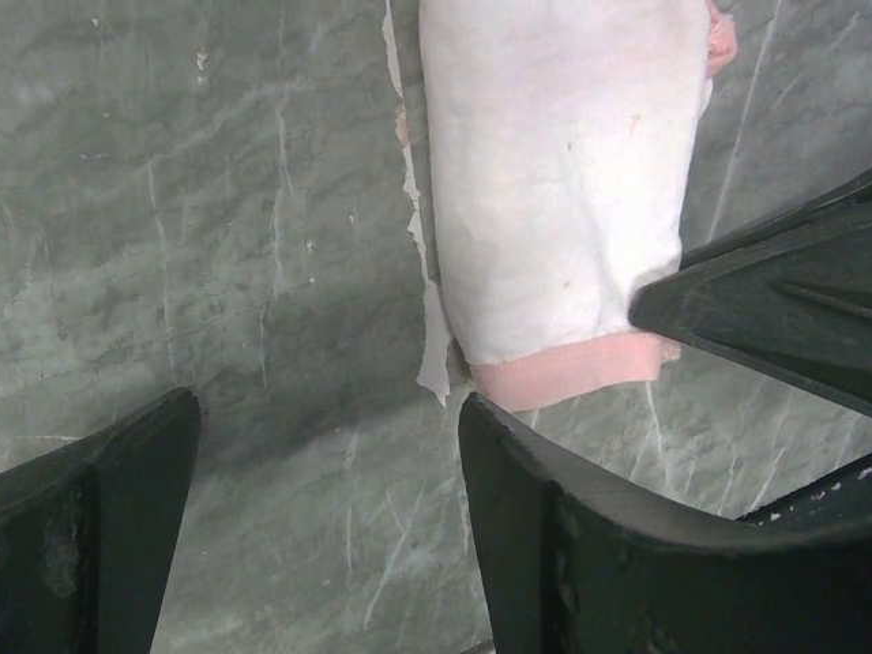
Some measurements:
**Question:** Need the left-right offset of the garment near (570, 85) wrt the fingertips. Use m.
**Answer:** right: 0.062

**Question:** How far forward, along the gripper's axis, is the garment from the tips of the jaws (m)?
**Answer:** 0.064

